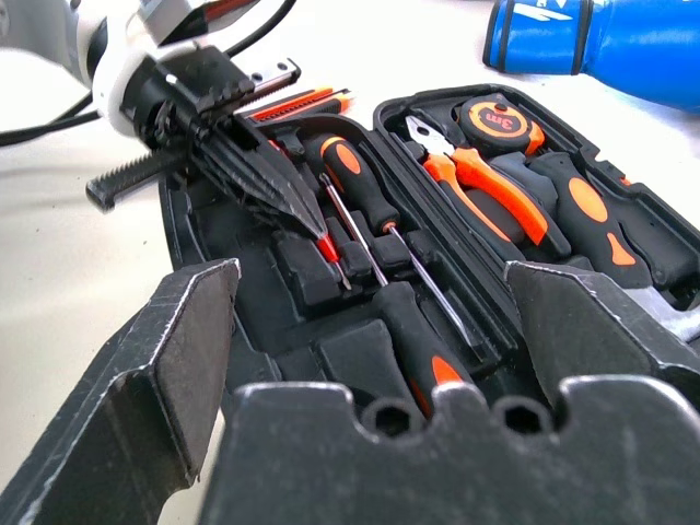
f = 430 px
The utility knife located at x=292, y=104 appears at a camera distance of 28.3 centimetres.
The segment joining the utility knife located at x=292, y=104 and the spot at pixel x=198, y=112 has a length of 12.2 centimetres.
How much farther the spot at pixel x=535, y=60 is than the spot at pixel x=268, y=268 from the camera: 16.4 centimetres.
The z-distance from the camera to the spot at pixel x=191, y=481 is 6.8 centimetres.
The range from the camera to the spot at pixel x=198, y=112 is 17.2 centimetres.
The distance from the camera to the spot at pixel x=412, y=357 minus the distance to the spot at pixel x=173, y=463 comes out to 8.5 centimetres.
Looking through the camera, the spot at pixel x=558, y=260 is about 19.1 centimetres away.
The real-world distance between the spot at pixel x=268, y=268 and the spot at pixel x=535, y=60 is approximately 30.3 centimetres.
